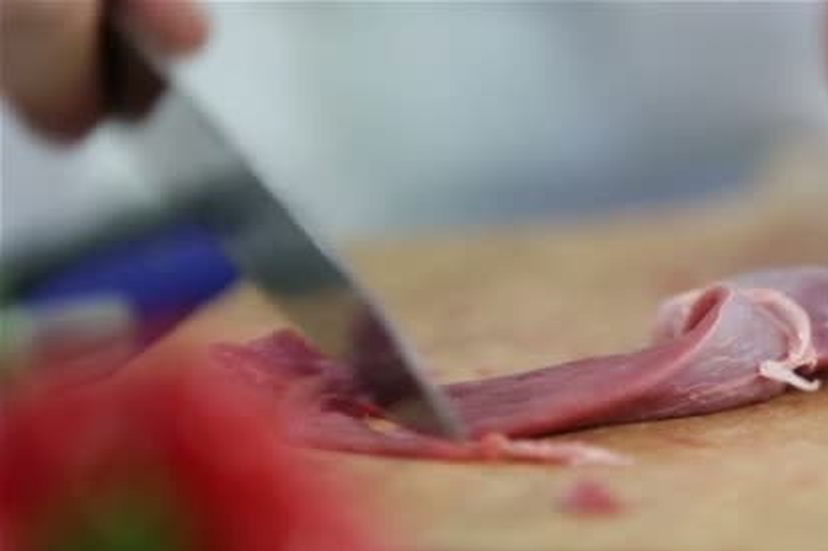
distance from the red raw meat at (638, 383) to the knife at (263, 233) (mm) = 86
depth diff pixel (822, 245) - pixel (714, 501) (mm) = 261
farther object (pixel (596, 281) | the knife at (263, 233)) = pixel (596, 281)
measured distance pixel (714, 501) to pixel (19, 249) (mm) = 367
